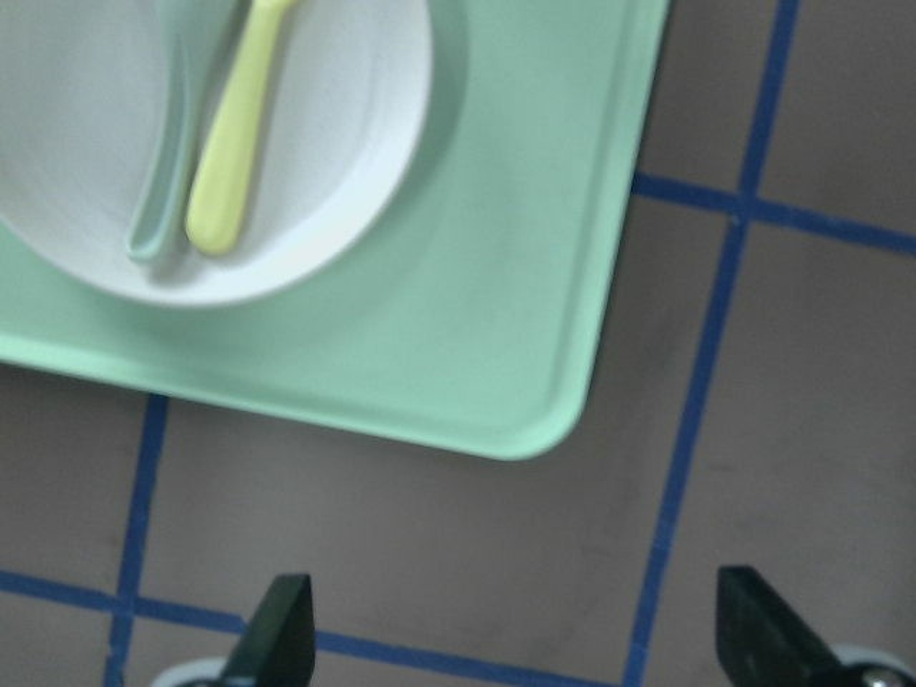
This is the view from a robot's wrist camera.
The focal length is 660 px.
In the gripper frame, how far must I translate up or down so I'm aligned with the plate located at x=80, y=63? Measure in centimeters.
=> up by 16.4 cm
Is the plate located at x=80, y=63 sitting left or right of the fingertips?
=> left
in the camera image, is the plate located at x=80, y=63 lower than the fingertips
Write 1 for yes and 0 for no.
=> 0
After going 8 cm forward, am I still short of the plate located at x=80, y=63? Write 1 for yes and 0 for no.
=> 1
